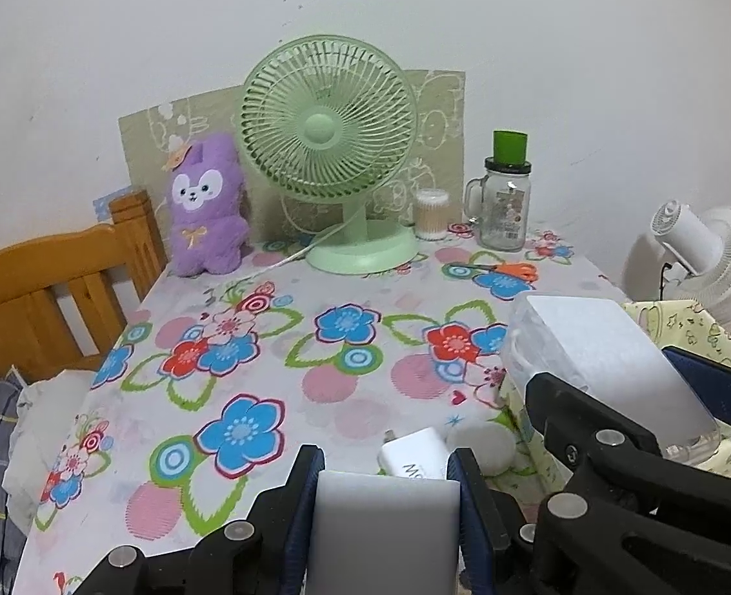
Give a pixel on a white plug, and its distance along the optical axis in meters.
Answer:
(382, 555), 0.082 meters

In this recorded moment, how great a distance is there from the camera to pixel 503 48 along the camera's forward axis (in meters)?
0.563

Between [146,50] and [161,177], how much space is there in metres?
0.238

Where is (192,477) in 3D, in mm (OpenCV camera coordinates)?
(-144, 142, 278)

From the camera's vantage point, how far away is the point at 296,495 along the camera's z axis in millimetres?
84

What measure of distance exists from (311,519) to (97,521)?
28.5 centimetres

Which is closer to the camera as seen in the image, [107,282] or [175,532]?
[175,532]

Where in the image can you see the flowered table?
(275, 355)

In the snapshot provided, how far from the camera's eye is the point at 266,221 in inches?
26.98

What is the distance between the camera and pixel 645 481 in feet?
0.178

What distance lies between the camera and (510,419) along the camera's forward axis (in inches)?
12.21

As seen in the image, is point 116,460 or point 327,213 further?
point 327,213

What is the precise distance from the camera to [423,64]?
0.578 meters

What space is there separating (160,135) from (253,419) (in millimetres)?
526

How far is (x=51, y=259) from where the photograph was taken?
60.2 cm

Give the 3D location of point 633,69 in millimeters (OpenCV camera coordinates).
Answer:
(525, -491, 572)

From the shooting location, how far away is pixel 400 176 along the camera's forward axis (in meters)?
0.674

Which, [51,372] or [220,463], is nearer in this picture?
[220,463]

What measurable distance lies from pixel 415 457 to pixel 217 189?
0.488m
